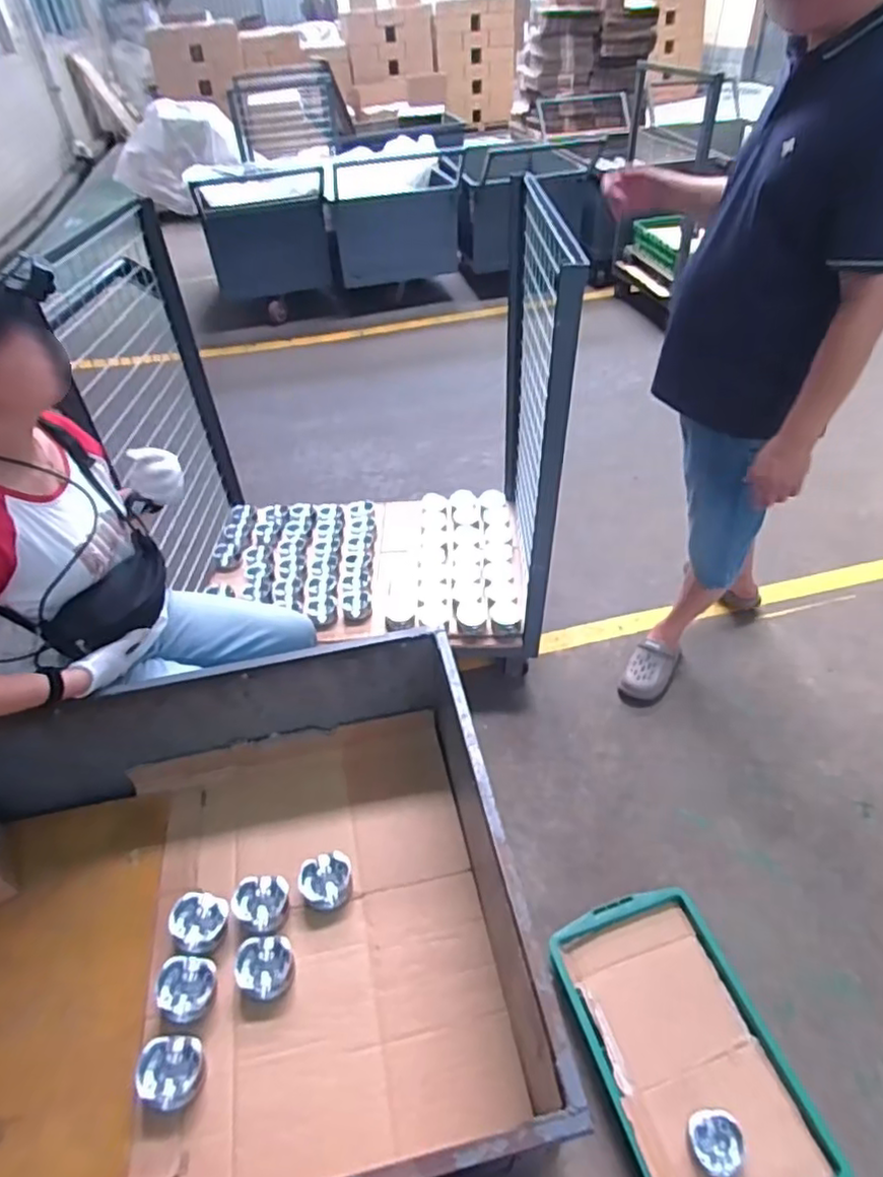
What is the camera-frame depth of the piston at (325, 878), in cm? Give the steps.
Opposite edges: (325, 852), (325, 914)
Real size across the view ≈ 10.4 cm
Size in pixels = 914 − 852 = 62 px
Focal length ≈ 650 px
Distance from the camera = focal length × real size / size in pixels = 650 × 10.4 / 62 = 109.0 cm
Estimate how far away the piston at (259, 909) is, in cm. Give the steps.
Opposite edges: (259, 875), (259, 935)
Real size across the view ≈ 10.3 cm
Size in pixels = 935 − 875 = 60 px
Distance from the camera = focal length × real size / size in pixels = 650 × 10.3 / 60 = 111.6 cm
